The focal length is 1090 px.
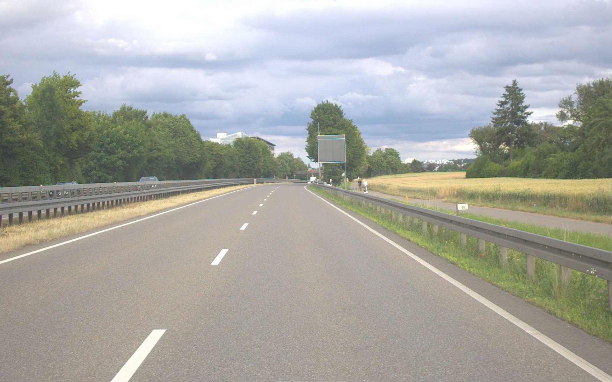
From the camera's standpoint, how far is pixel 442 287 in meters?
14.8

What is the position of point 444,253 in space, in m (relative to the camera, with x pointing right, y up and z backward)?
(2.68, -1.25, -20.78)

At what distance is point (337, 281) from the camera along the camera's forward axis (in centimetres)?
1564

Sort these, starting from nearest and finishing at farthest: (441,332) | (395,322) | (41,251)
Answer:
1. (441,332)
2. (395,322)
3. (41,251)

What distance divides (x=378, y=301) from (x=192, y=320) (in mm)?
2723

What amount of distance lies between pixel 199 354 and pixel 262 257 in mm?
10897

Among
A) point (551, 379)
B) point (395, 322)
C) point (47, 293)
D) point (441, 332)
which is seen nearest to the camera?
point (551, 379)

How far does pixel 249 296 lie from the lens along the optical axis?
13.9 m

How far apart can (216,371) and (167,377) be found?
41cm

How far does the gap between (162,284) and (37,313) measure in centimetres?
330

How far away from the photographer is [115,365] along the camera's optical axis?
8.75 m

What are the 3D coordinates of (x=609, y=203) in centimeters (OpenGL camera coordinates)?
(1194, -63, -4262)

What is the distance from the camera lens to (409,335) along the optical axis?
10451mm

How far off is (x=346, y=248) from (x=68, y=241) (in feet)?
20.9

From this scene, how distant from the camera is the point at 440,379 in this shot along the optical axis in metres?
8.22

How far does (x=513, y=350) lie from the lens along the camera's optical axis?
31.3 ft

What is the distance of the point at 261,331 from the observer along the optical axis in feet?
35.0

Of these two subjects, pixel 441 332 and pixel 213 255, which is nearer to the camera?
pixel 441 332

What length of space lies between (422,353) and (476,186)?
71566 mm

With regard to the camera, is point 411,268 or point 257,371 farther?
point 411,268

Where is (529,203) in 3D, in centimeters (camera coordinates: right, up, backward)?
(1141, -80, -5524)

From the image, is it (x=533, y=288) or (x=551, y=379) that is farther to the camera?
(x=533, y=288)

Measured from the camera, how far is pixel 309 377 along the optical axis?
831cm
